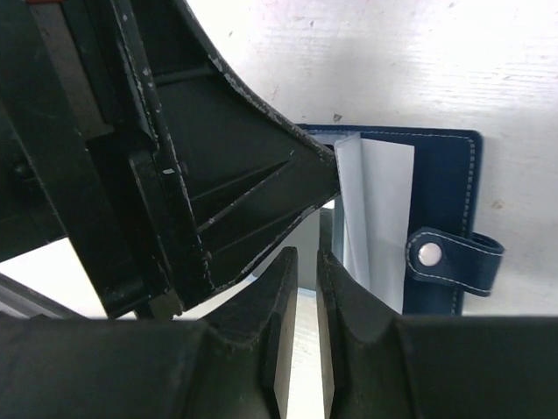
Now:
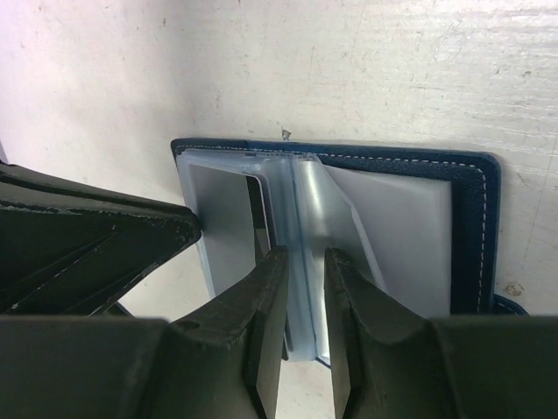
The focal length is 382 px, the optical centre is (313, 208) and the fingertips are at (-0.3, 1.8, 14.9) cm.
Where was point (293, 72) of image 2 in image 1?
[350, 73]
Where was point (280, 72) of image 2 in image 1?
[339, 73]
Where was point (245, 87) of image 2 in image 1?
[306, 84]
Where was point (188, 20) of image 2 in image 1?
[259, 35]
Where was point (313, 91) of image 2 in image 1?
[365, 87]
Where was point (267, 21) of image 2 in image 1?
[334, 39]
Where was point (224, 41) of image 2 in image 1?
[291, 51]
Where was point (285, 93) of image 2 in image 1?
[340, 88]
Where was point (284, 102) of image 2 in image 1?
[339, 95]
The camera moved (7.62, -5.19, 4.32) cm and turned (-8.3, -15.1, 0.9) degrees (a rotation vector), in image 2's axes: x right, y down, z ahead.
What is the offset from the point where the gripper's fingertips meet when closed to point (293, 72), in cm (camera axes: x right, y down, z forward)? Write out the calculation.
Match in image 1: (350, 73)
Lens distortion: small
Without the rotation = (350, 73) rotated by (8.3, 15.1, -0.9) degrees = (460, -6)
Parallax in x = 460 - 293 = 167 px
Pixels from centre = 460 - 313 = 147 px
Depth = (focal length * move right - pixels from centre * move ahead) / parallax = (382 * 7.62 - 147 * 4.32) / 167 = (2910.84 - 635.04) / 167 = 2275.8 / 167 = 13.6 cm
Right of the camera = (x - centre x) * depth / focal length = (293 - 313) * 13.6 / 382 = -0.7 cm
Down from the camera = (y - centre y) * depth / focal length = (72 - 208) * 13.6 / 382 = -4.8 cm
From the fingertips = (right, down, depth) - fingertips = (-0.7, -4.8, 13.6) - (-0.3, 1.8, 14.9) = (-0.4, -6.6, -1.3) cm
If I closed now, would that point be between the fingertips? no
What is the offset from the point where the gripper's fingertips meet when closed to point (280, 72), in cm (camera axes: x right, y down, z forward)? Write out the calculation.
Match in image 1: (339, 73)
Lens distortion: small
Without the rotation = (339, 73) rotated by (8.3, 15.1, -0.9) degrees = (447, -5)
Parallax in x = 447 - 280 = 167 px
Pixels from centre = 447 - 313 = 134 px
Depth = (focal length * move right - pixels from centre * move ahead) / parallax = (382 * 7.62 - 134 * 4.32) / 167 = (2910.84 - 578.88) / 167 = 2331.96 / 167 = 14.0 cm
Right of the camera = (x - centre x) * depth / focal length = (280 - 313) * 14.0 / 382 = -1.2 cm
Down from the camera = (y - centre y) * depth / focal length = (72 - 208) * 14.0 / 382 = -5.0 cm
From the fingertips = (right, down, depth) - fingertips = (-1.2, -5.0, 14.0) - (-0.3, 1.8, 14.9) = (-0.9, -6.8, -0.9) cm
If I closed now, would that point be between the fingertips? no
